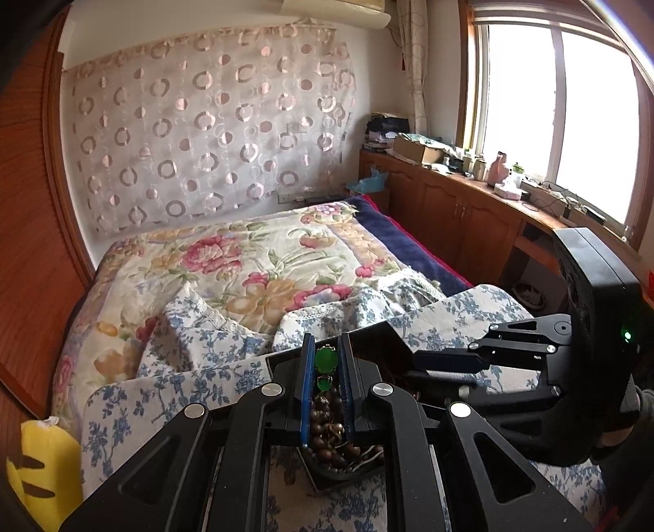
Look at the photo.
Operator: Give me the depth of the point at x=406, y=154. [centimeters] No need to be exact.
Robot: 159
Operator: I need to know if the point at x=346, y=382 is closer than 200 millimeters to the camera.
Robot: Yes
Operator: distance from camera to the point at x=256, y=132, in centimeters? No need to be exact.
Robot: 159
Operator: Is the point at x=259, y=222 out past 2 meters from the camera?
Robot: No
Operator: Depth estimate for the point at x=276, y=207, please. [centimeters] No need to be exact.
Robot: 201
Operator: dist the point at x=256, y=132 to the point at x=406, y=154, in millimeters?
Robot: 1111
